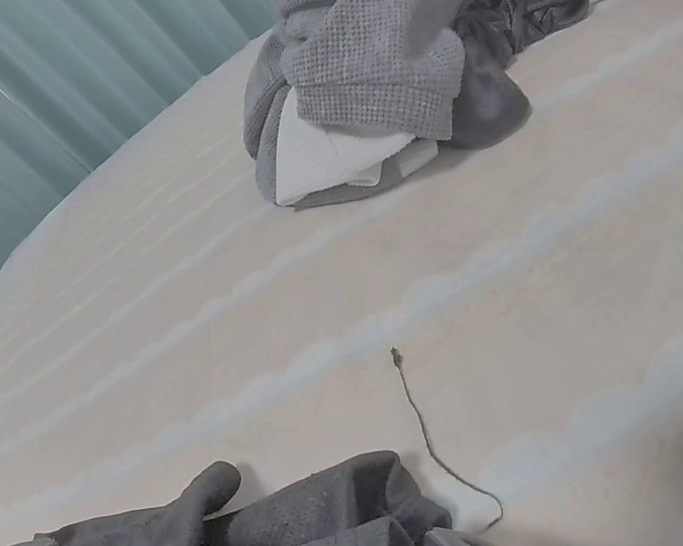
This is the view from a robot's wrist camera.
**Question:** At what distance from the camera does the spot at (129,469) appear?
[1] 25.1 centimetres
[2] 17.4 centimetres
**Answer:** [2] 17.4 centimetres

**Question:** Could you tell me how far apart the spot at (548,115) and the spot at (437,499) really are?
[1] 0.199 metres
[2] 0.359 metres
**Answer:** [1] 0.199 metres

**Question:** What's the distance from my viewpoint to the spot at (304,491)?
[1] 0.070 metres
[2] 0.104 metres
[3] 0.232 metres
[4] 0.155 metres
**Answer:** [2] 0.104 metres

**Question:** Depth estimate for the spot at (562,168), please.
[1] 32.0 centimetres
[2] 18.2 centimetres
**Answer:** [2] 18.2 centimetres

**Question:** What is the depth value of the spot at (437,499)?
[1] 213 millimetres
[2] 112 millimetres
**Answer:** [2] 112 millimetres

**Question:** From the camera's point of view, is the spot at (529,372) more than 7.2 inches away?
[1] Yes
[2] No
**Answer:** [2] No

